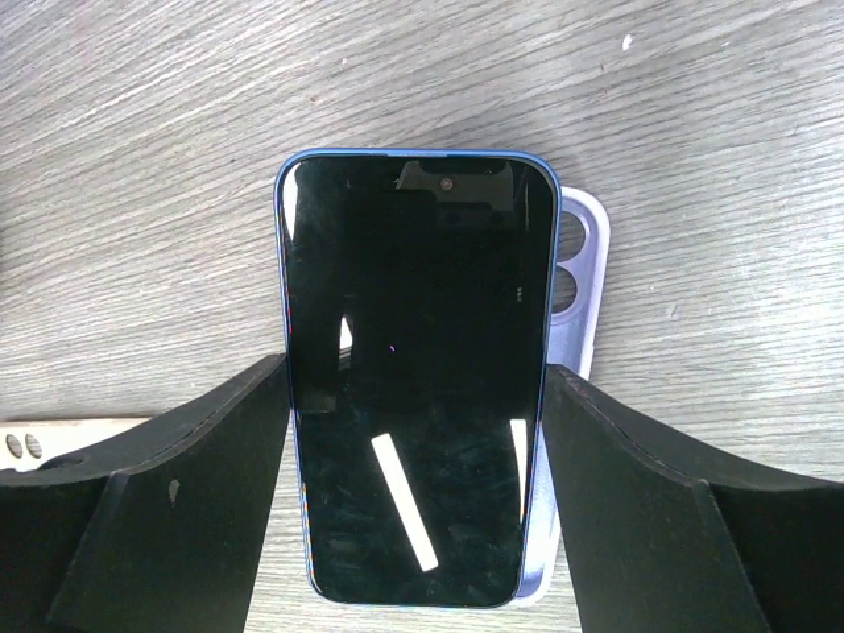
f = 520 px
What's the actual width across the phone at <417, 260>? 2.7 in
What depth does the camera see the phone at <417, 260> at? 5.2 in
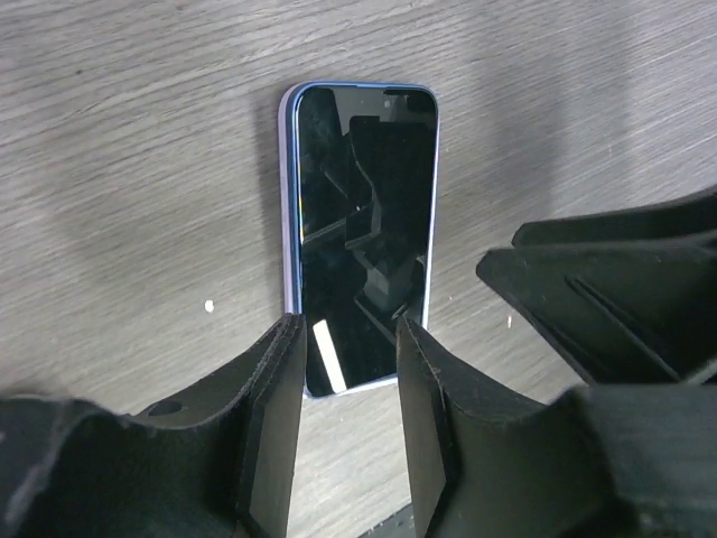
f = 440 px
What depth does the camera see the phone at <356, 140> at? 7.3 in
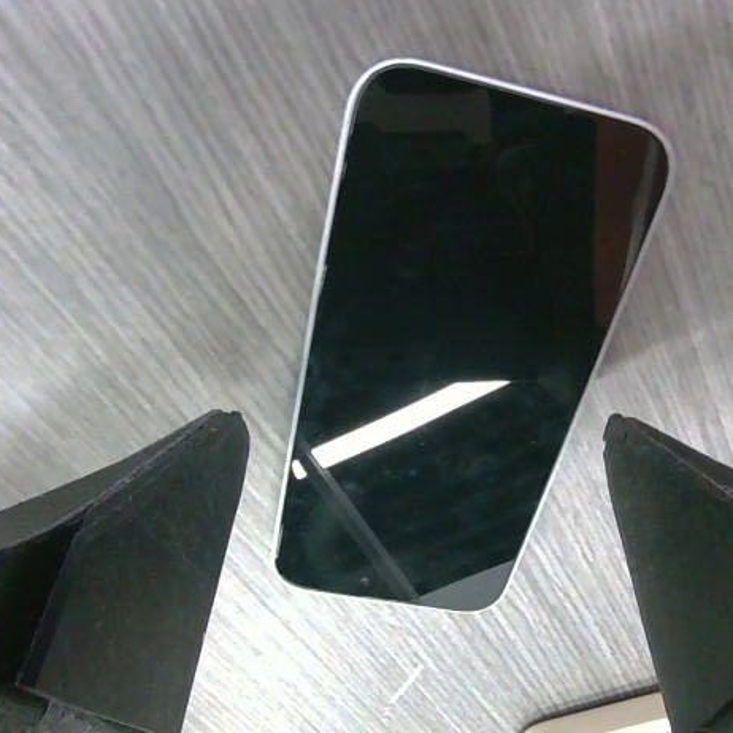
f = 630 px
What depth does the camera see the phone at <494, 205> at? 5.4 in
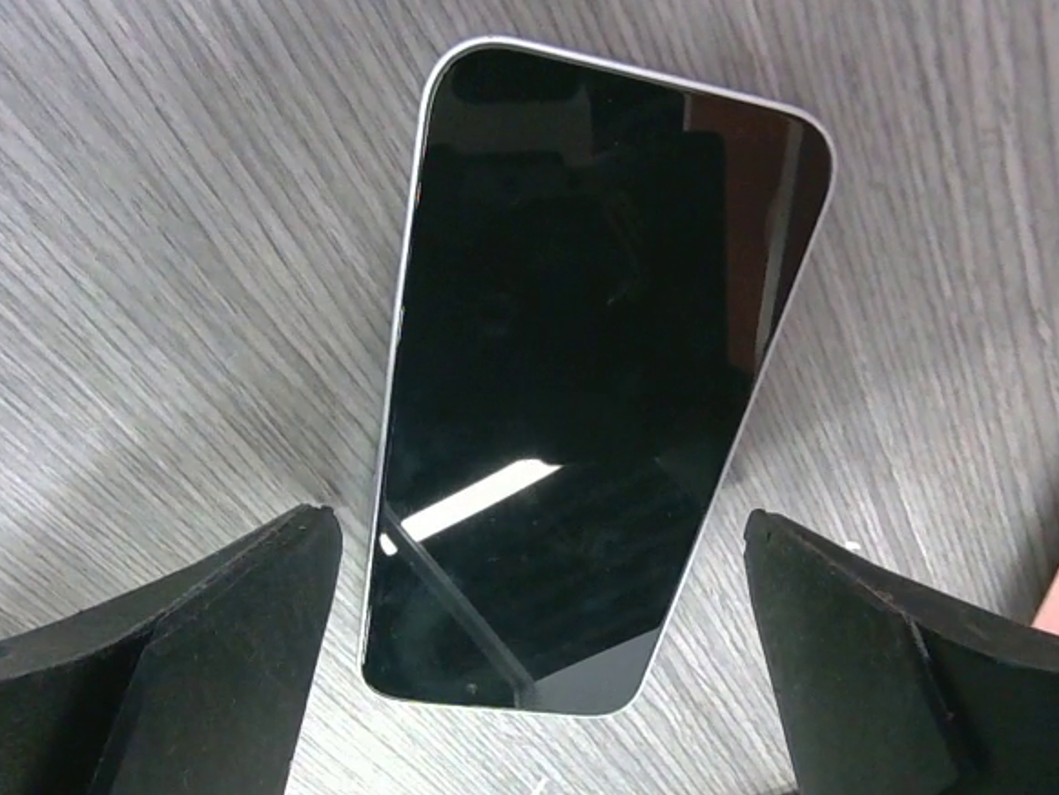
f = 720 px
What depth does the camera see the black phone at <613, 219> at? 4.9 in
